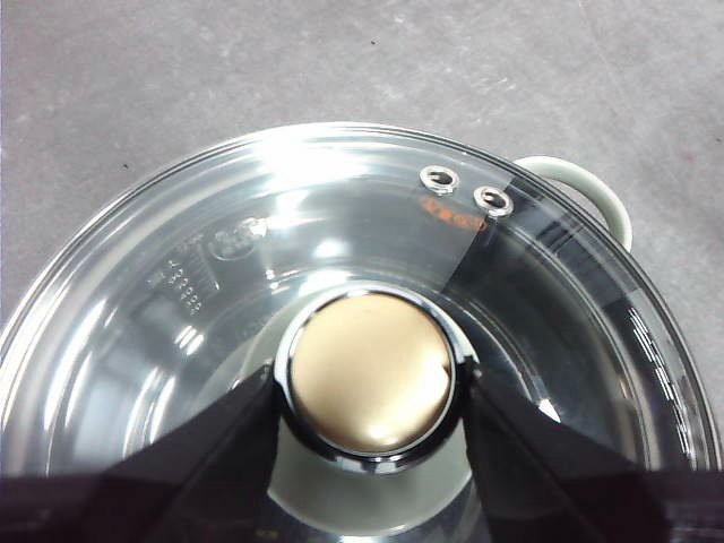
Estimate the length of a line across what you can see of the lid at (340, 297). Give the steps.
Physical size: about 23.4 cm
Edges: (24, 301), (654, 294)
Size in the image = sqrt((654 - 24)^2 + (301 - 294)^2) = 630 px
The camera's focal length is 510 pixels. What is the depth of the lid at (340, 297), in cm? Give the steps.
Distance from the camera = focal length * physical size / size in the image = 510 * 23.4 / 630 = 18.9 cm
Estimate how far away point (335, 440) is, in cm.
10.6
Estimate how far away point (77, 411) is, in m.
0.184
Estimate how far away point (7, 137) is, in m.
0.375
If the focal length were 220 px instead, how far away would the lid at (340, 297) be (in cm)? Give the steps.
Distance from the camera = focal length * physical size / size in the image = 220 * 23.4 / 630 = 8.2 cm
